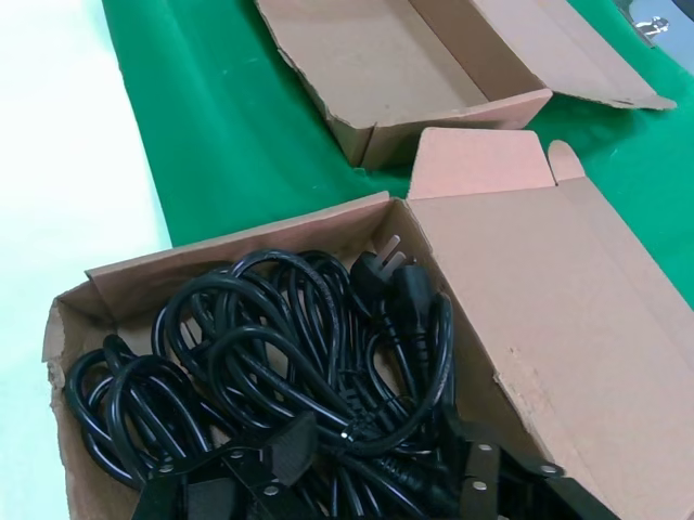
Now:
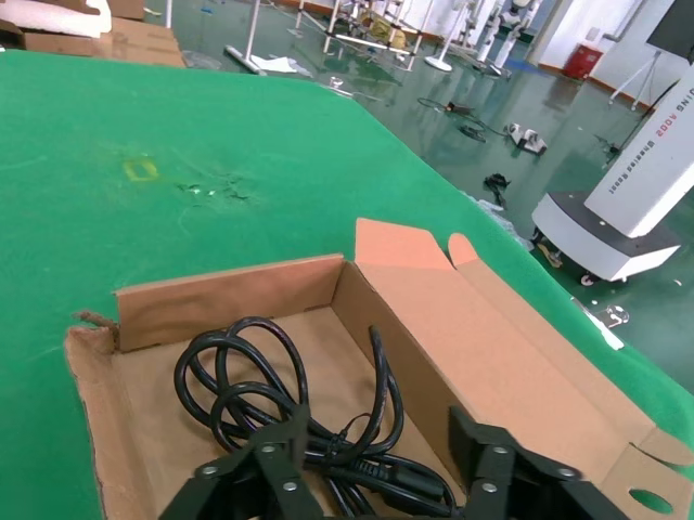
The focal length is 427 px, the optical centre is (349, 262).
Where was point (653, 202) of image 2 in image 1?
out of view
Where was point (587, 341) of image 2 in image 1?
[617, 36]
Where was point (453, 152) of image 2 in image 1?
out of view
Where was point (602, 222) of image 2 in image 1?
out of view
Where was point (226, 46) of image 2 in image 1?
out of view
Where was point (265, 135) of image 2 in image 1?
out of view
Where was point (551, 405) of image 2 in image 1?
[565, 61]
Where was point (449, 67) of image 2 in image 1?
out of view
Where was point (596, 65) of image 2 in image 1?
out of view
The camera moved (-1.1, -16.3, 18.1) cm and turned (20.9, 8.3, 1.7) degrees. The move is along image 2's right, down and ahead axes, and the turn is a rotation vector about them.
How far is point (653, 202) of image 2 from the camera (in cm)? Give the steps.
Same point in image 1: out of view, so can't triangulate
Depth by eye: about 192.9 cm
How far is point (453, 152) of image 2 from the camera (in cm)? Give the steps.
Same point in image 1: out of view, so can't triangulate
Depth by eye: about 298.2 cm
